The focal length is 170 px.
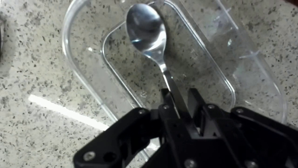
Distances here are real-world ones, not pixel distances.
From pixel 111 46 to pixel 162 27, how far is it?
0.196ft

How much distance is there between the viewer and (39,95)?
19.2cm

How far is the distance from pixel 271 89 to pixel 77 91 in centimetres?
22.2

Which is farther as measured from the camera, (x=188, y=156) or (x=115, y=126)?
(x=115, y=126)

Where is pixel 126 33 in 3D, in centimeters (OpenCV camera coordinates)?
(-2.6, -5.6, 18.8)

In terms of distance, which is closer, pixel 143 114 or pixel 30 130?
pixel 143 114

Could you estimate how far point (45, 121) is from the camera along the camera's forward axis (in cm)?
19.5

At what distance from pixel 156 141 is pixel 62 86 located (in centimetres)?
12.4

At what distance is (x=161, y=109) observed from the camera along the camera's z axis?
12.5cm

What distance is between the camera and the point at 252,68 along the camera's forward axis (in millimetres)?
195

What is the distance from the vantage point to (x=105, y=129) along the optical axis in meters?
0.198

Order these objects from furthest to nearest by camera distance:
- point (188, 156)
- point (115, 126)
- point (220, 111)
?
point (220, 111), point (115, 126), point (188, 156)

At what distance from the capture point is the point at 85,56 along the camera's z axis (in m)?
0.189

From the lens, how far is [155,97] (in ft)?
0.641

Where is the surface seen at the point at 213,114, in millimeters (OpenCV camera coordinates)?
(44, 21, 119)

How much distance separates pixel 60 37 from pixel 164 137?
0.521 ft

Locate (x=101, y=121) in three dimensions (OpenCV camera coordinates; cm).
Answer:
(-5.6, 4.2, 19.7)

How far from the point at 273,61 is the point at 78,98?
22.6 centimetres

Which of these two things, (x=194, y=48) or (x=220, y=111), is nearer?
(x=220, y=111)

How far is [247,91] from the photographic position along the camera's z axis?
0.649 feet

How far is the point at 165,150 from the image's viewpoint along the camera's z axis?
0.088m

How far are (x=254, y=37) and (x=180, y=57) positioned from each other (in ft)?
0.279

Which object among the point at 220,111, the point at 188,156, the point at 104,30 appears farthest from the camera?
the point at 104,30
